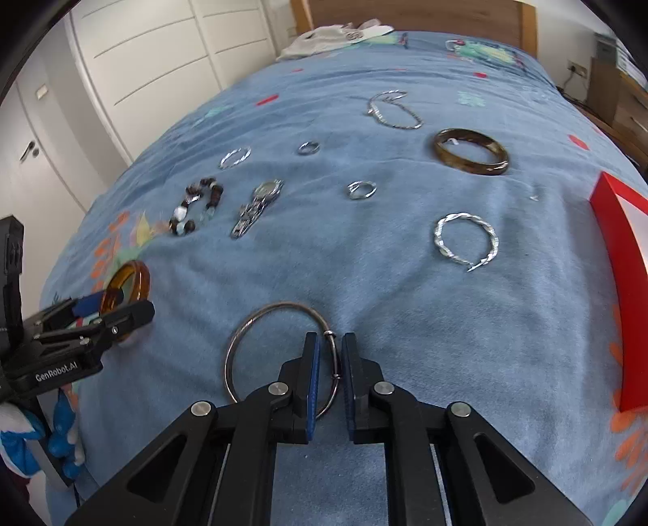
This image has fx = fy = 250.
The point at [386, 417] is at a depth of 7 centimeters.
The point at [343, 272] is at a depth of 14 centimeters.
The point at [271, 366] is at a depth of 12 centimeters.
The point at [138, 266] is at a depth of 16 centimeters.
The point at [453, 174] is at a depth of 16 centimeters.
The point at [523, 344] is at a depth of 9 centimeters.
